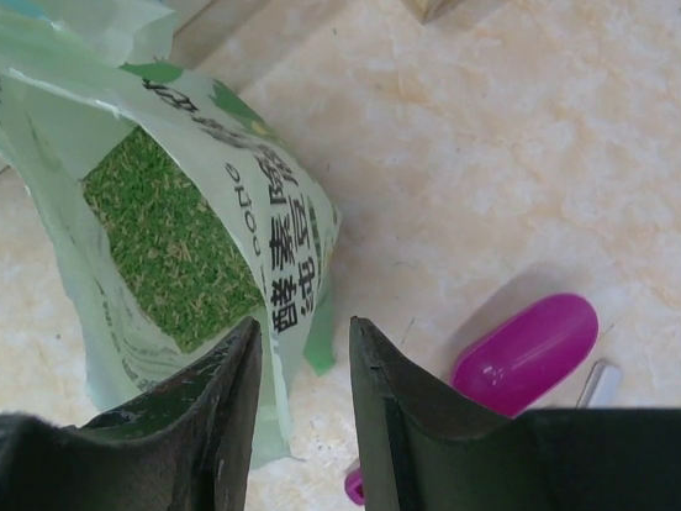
Work out how far the surface at [180, 362] is from the camera's viewpoint. (in centimeters) Leave out the unit.
30.0
The surface at [218, 78] — depth? (in centimeters) Leave out the unit.
42.1
Given the surface at [439, 361] and the surface at [228, 388], return the one farther from the camera.
surface at [439, 361]
Which sits further from the lens, the surface at [237, 367] or the surface at [74, 357]?
surface at [74, 357]
Work out how far the surface at [533, 163] is from the surface at [218, 78]. (in centimeters) Leave out the unit.
28.0
Work out how far the surface at [533, 163] is from the camera's viewpoint. (in centimeters) Leave out the unit.
41.3
Roughly how far is the surface at [439, 361] from the surface at [237, 367] in the actual scene? (in centimeters) Leave out the unit.
32.0
